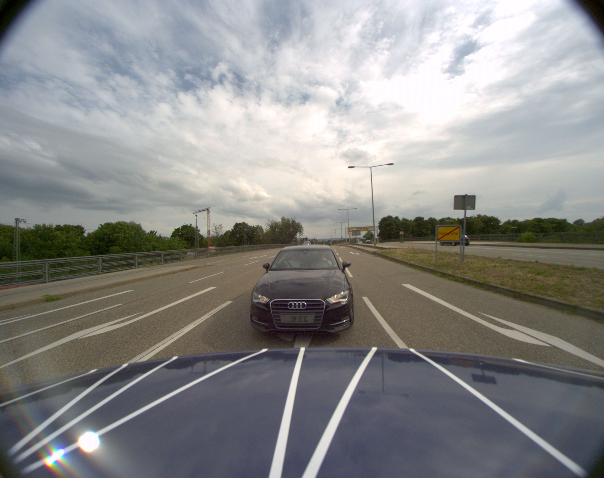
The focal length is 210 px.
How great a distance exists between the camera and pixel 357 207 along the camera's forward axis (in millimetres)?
61518

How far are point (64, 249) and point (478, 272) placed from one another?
92211 mm

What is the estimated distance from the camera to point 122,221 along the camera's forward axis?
6699 centimetres

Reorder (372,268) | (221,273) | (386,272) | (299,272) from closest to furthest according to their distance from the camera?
(299,272) < (386,272) < (372,268) < (221,273)

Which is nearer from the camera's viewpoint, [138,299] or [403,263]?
[138,299]

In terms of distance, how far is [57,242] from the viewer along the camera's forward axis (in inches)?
2305

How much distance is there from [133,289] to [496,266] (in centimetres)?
1444

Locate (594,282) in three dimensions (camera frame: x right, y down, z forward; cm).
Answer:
(730, 104, 531)

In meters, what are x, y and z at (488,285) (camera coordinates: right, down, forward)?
(5.25, 1.25, 6.02)

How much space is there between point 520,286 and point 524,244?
79.1 feet

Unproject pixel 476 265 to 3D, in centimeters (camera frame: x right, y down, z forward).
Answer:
(713, 100, 870)

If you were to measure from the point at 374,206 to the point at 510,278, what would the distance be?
21.0 meters

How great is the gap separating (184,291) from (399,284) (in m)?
7.80

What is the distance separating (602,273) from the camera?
686cm

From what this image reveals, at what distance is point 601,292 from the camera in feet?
15.6

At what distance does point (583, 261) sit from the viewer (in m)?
9.51

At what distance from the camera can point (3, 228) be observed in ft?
210

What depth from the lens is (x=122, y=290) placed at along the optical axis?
8.77 meters

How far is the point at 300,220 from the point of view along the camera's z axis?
7048cm

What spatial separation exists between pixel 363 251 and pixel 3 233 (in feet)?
342

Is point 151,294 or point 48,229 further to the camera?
point 48,229

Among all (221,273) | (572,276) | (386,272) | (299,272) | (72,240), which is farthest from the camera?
(72,240)

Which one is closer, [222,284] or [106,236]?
[222,284]
